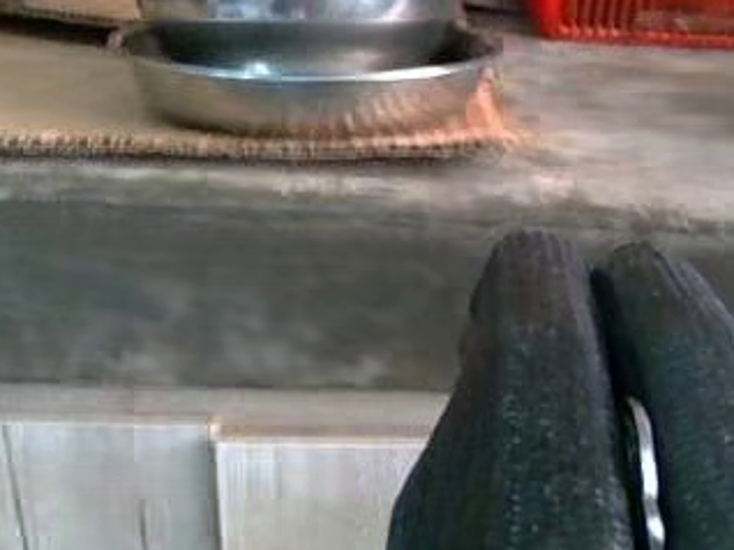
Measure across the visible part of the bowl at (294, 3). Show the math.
Actual span ≈ 13.1 cm
Endpoints: (139, 3), (460, 3)
Span in the image = 460 - 139 = 321 px
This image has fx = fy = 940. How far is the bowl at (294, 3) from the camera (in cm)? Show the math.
Depth = focal length × actual span / span in the image = 940 × 13.1 / 321 = 38.4 cm
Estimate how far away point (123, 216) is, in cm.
32.4
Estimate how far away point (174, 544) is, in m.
0.378
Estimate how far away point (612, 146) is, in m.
0.427
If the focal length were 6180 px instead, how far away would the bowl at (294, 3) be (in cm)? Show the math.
Depth = focal length × actual span / span in the image = 6180 × 13.1 / 321 = 252.2 cm
